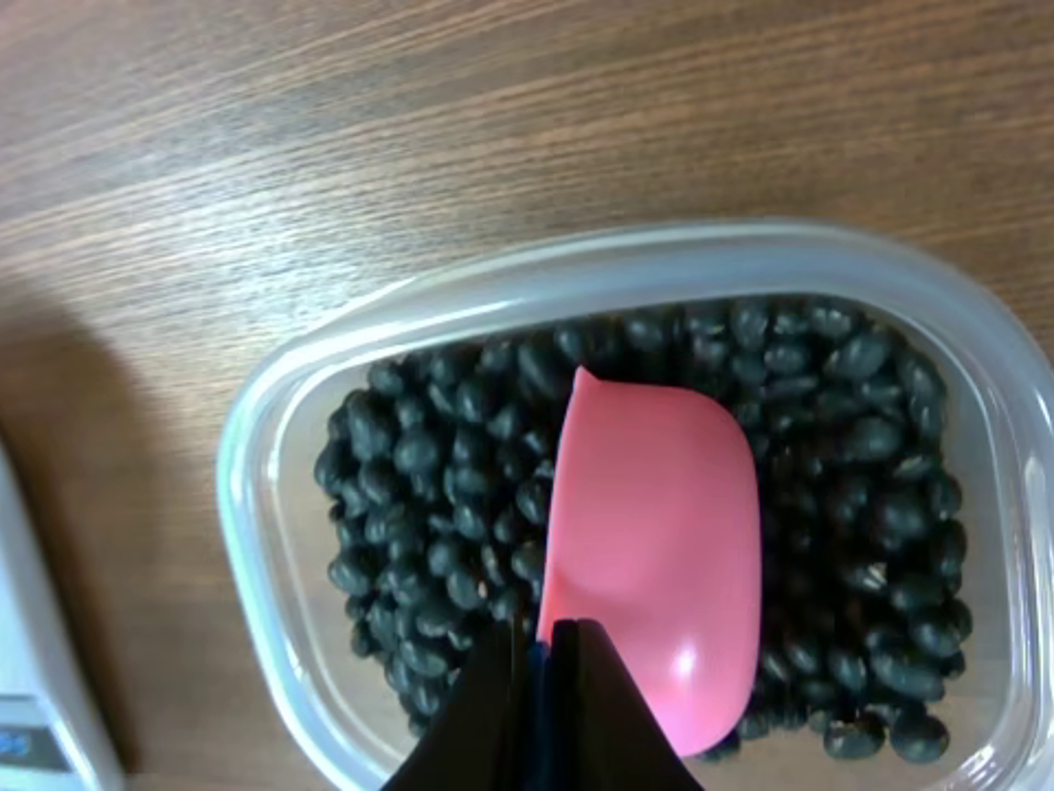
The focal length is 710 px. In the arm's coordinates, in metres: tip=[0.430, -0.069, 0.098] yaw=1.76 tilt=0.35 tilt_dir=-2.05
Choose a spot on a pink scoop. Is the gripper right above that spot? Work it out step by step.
Pink scoop: pixel (653, 570)
Spot straight below the gripper: (588, 571)
Error right in the picture ≈ 0.010 m
Error up in the picture ≈ 0.000 m
Picture right, in the arm's axes = (cos(yaw), sin(yaw)) = (cos(1.76), sin(1.76)) = (-0.188, 0.982)
Picture up, in the arm's axes = (-sin(yaw), cos(yaw)) = (-0.982, -0.188)
Move = error right * picture right + error up * picture up = 0.010 * (-0.188, 0.982) + 0.000 * (-0.982, -0.188) = (-0.002, 0.010) m
Goal = tip + move = (0.430, -0.069) + (-0.002, 0.010) = (0.428, -0.059) m
Distance to move = sqrt((-0.002)^2 + 0.010^2) = 0.010 m
Lined up (within 0.02 m)? 0.010 < 0.02, so yes
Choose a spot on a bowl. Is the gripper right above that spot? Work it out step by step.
Bowl: pixel (1019, 706)
Spot straight below the gripper: (588, 571)
Error right in the picture ≈ 0.070 m
Error up in the picture ≈ -0.018 m
Picture right, in the arm's axes = (cos(yaw), sin(yaw)) = (cos(1.76), sin(1.76)) = (-0.188, 0.982)
Picture up, in the arm's axes = (-sin(yaw), cos(yaw)) = (-0.982, -0.188)
Move = error right * picture right + error up * picture up = 0.070 * (-0.188, 0.982) + (-0.018) * (-0.982, -0.188) = (0.005, 0.072) m
Goal = tip + move = (0.430, -0.069) + (0.005, 0.072) = (0.435, 0.003) m
Distance to move = sqrt(0.005^2 + 0.072^2) = 0.072 m
Lined up (within 0.02 m)? 0.072 >= 0.02, so no
